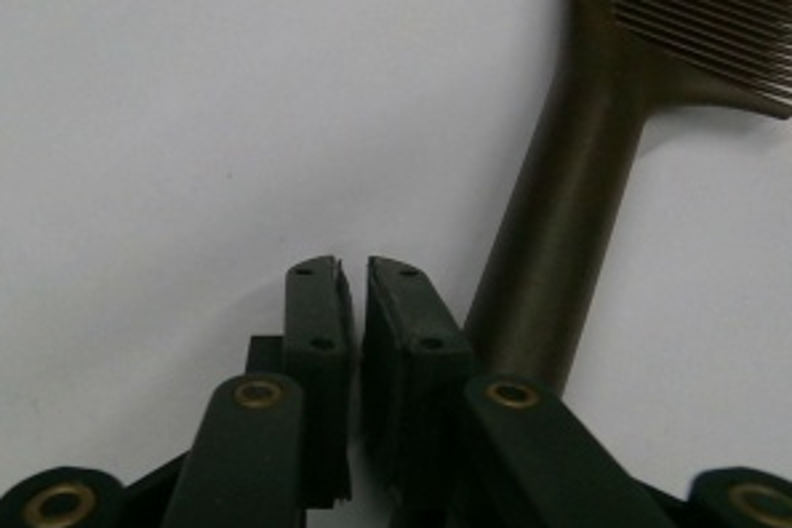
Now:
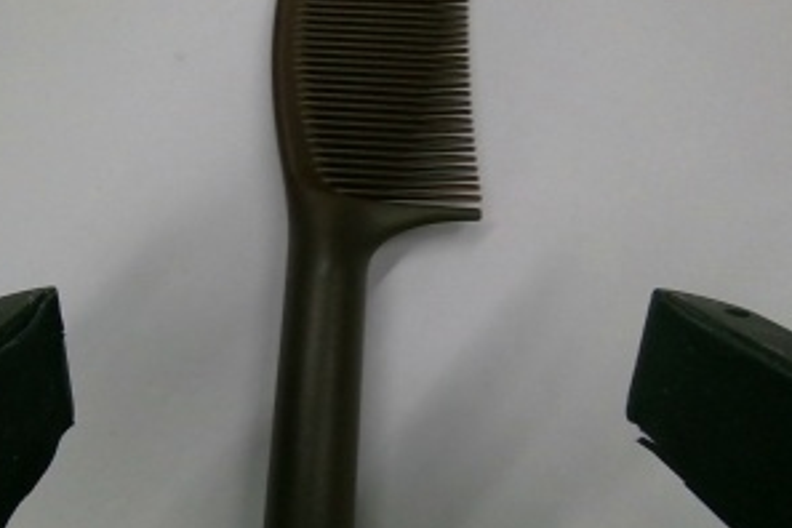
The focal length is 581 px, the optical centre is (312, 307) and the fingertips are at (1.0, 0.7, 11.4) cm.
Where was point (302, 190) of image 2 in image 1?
[588, 14]
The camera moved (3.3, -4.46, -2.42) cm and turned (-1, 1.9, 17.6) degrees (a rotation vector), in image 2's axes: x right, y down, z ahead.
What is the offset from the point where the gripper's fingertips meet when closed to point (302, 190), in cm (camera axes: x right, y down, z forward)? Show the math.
Same point in image 1: (588, 14)
Lens distortion: small
With the camera's turn undone = (588, 14) rotated by (1, -1.9, -17.6) degrees = (466, -62)
Disparity in y = -62 − 190 = -252 px
Pixels from centre = -62 − 307 = -369 px
Depth = (focal length × move down − pixels from centre × move ahead) ÷ disparity = (581 × (-4.46) − (-369) × (-2.42)) ÷ (-252) = (-2591.26 − 892.98) ÷ (-252) = -3484.24 ÷ (-252) = 13.8 cm
Right of the camera = (x − centre x) × depth ÷ focal length = (302 − 312) × 13.8 ÷ 581 = -0.2 cm
Down from the camera = (y − centre y) × depth ÷ focal length = (190 − 307) × 13.8 ÷ 581 = -2.8 cm
Offset = (right, down, depth) − fingertips = (-0.2, -2.8, 13.8) − (1.0, 0.7, 11.4) = (-1.2, -3.5, 2.4) cm
Between the fingers? no
